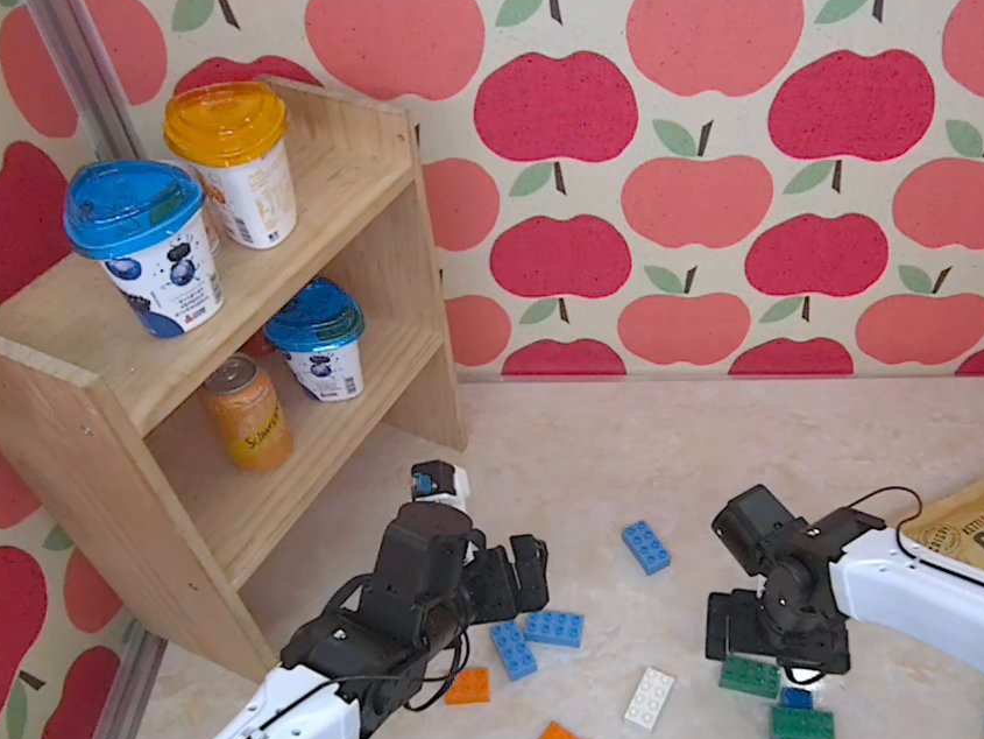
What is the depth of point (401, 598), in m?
0.61
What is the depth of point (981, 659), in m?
0.55
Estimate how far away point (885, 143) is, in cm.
100.7
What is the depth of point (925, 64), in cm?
93.7
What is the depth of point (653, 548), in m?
1.03
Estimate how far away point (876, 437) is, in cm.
117.2
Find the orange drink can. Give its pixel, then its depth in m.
(249, 417), 0.799 m
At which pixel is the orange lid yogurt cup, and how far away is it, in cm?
(232, 128), 66.3 cm
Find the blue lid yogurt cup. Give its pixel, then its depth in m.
(148, 219), 0.597 m
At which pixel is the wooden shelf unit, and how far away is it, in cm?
(210, 470), 85.8 cm
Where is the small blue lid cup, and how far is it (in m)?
(318, 329), 0.851 m
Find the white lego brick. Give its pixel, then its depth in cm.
(646, 708), 90.4 cm
